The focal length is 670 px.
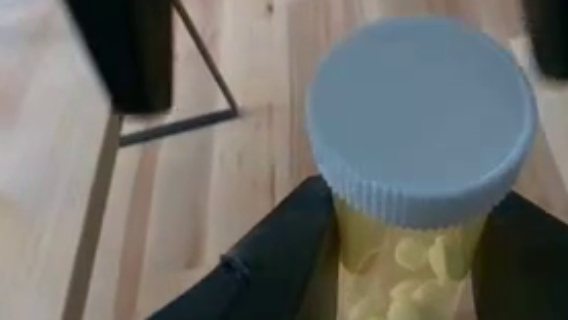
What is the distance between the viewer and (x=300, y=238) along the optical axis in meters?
0.08

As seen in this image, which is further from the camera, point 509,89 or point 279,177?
point 279,177

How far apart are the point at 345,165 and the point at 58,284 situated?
21.1cm

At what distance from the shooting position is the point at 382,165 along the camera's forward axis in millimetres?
73

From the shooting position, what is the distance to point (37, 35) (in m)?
0.38

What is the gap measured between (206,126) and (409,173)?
43.9 cm

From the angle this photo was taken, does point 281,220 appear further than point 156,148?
No

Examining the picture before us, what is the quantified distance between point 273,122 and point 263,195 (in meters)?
0.06

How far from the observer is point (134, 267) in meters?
0.44

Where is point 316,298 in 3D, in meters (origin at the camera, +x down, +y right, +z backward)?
(0.015, 0.004, -0.074)

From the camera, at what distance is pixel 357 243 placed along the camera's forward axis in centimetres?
9.0

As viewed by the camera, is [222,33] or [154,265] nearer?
[154,265]

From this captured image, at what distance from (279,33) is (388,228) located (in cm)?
47.3

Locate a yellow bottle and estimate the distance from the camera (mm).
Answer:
[417, 183], 72 mm

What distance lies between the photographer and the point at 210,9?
23.58 inches

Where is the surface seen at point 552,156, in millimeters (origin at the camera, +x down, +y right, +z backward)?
(-2, 161, -384)

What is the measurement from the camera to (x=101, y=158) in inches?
11.75

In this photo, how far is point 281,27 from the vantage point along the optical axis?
0.55 metres
